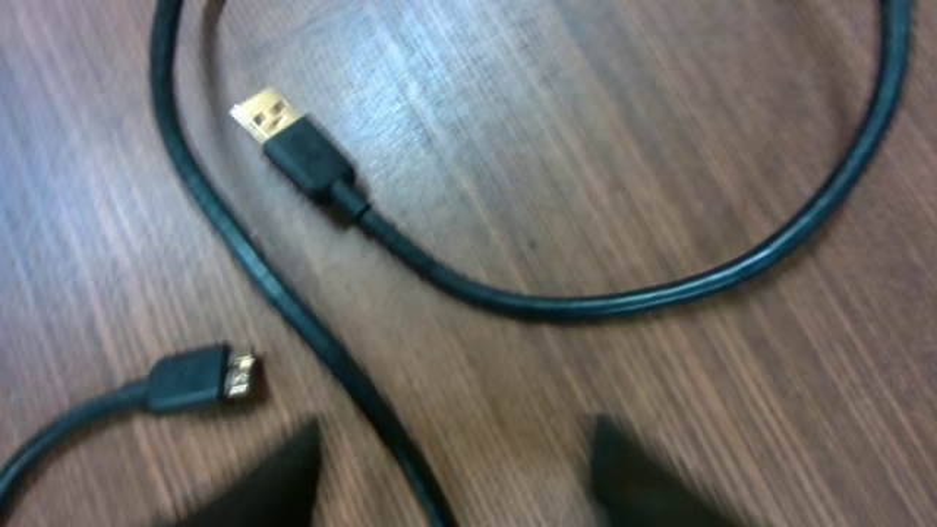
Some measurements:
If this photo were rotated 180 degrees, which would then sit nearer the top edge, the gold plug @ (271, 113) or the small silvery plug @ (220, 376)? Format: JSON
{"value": "the small silvery plug"}
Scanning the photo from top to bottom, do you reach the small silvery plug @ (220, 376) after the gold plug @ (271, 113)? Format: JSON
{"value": "yes"}
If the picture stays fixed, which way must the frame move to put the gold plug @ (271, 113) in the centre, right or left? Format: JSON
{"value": "left"}
